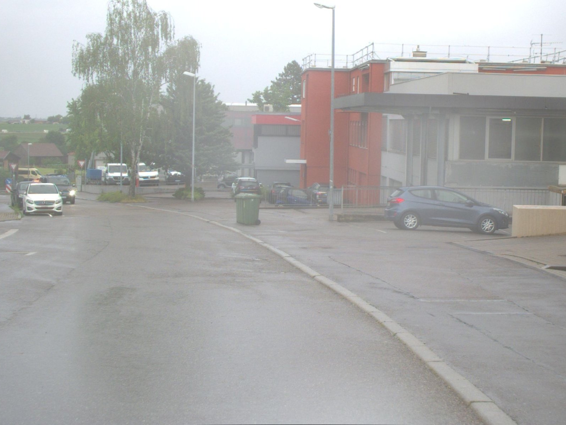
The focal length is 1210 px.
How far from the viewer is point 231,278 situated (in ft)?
65.8

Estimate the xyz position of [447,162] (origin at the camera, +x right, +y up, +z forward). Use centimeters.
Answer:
(758, 227, 5574)

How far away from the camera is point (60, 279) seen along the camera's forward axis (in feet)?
65.8

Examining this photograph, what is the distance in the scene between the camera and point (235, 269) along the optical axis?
2275 cm

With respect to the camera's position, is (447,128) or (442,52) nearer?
(447,128)

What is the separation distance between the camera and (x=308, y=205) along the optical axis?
2551 inches

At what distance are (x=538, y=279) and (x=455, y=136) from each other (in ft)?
115

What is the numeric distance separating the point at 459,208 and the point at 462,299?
898 inches

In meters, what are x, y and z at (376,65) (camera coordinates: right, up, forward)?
(6.05, 9.39, 77.92)

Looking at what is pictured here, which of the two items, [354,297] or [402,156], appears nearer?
[354,297]

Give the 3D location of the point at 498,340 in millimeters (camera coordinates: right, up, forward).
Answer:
(2155, -1268, 12130)

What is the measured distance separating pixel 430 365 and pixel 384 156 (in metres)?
64.8

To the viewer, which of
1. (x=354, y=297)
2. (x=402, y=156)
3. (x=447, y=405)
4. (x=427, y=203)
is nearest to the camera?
(x=447, y=405)

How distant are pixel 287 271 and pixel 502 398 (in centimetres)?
1330

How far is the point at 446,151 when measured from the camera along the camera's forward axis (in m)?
56.0

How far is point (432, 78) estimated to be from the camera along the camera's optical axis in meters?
59.7

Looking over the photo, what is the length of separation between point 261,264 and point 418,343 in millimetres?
12044

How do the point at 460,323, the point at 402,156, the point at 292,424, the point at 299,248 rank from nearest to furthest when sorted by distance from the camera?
the point at 292,424 < the point at 460,323 < the point at 299,248 < the point at 402,156

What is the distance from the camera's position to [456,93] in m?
53.4

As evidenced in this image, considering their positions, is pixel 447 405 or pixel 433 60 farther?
pixel 433 60

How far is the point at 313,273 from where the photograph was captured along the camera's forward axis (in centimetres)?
2150

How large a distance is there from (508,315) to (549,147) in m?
40.3

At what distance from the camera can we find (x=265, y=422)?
7937mm
